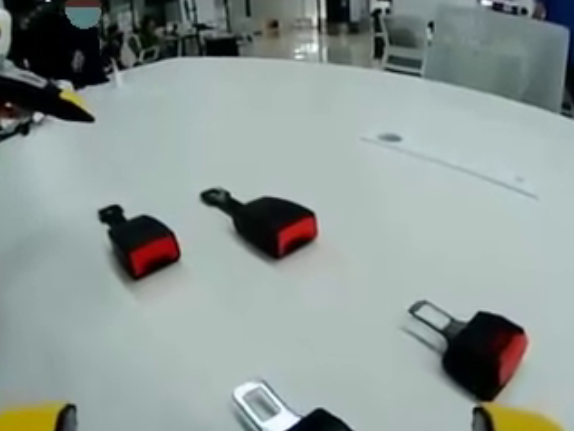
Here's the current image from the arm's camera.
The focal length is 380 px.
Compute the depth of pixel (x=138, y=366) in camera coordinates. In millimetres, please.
228

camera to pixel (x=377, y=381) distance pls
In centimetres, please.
21.7

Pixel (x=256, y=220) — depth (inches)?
13.1

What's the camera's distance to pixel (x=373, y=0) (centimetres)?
540.0

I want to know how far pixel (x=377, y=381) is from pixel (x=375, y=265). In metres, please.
0.118

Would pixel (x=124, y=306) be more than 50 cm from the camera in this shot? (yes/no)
No.

